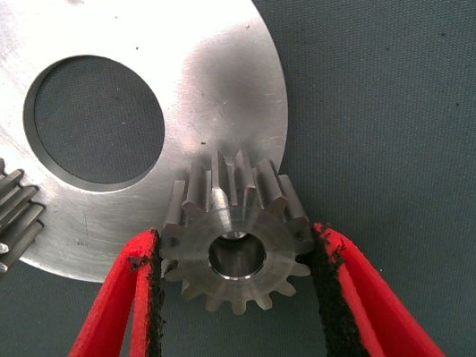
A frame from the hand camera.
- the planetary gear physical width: 38 millimetres
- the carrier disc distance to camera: 112 millimetres
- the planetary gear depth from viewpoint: 100 millimetres
